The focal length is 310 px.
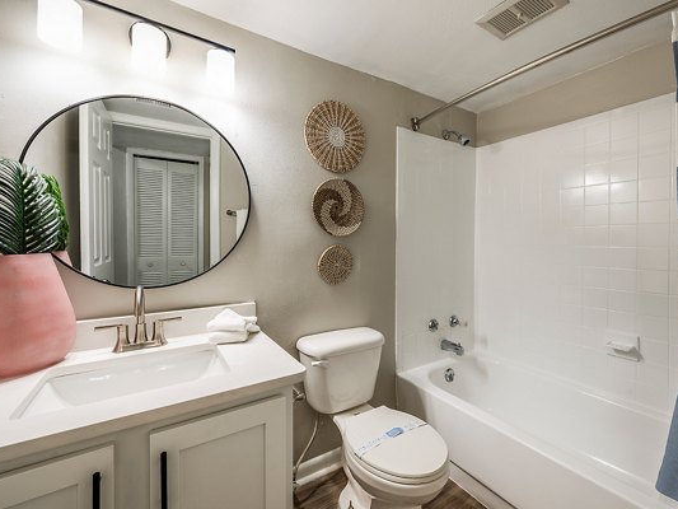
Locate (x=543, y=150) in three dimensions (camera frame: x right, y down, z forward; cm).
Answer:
(129, -65, 190)

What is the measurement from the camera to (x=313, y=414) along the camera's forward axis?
1.62 meters

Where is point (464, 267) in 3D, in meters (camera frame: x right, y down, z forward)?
(0.93, 0.10, 2.24)

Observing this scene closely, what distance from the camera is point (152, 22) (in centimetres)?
118

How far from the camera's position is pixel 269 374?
0.94 meters

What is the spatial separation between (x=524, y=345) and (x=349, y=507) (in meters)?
1.45

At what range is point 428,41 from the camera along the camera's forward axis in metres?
1.49

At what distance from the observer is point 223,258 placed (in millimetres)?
1360

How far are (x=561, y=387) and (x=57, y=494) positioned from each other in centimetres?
223

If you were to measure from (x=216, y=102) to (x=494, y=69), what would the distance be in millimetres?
1521

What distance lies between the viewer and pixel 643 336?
1.51m

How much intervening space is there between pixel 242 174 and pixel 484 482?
71.2 inches

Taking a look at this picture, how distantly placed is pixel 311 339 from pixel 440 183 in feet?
4.39

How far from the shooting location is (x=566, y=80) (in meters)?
1.80

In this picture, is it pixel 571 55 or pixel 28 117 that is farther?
pixel 571 55

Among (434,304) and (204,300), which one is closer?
(204,300)

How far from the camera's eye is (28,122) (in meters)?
1.06

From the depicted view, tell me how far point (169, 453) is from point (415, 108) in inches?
81.4

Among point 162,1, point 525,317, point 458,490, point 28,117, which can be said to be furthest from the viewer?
point 525,317

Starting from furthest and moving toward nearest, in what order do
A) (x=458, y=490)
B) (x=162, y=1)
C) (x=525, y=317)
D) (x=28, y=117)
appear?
(x=525, y=317) → (x=458, y=490) → (x=162, y=1) → (x=28, y=117)

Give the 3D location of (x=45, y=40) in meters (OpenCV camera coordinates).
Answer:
(-0.98, -0.71, 1.05)

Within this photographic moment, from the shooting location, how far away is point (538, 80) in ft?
6.02

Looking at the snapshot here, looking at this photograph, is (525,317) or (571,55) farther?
(525,317)
